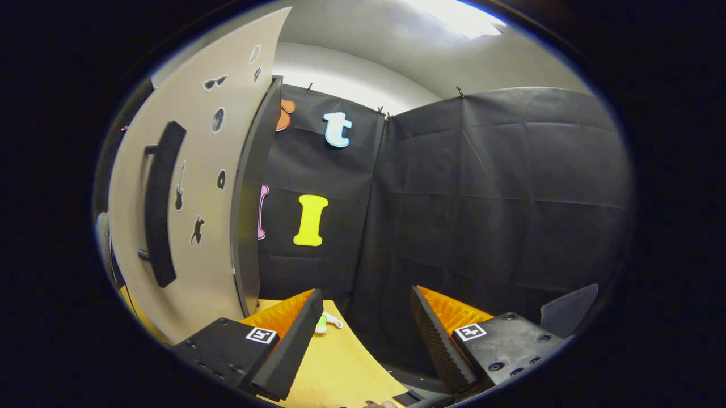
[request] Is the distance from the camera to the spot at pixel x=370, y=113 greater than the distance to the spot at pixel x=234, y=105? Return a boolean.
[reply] True
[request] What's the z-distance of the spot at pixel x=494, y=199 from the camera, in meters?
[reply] 0.581
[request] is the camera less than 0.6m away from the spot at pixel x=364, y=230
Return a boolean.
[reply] False
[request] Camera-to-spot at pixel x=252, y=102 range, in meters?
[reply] 0.289
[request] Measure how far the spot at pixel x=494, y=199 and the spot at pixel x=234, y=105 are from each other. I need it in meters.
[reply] 0.850
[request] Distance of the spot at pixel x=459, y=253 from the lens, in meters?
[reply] 0.669
